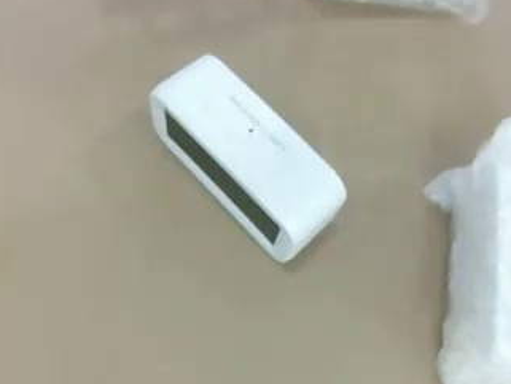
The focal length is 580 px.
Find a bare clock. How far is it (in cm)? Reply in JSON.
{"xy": [247, 176], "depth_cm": 33.8}
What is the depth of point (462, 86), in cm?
44.2
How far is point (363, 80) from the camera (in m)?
0.438
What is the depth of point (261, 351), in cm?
38.5
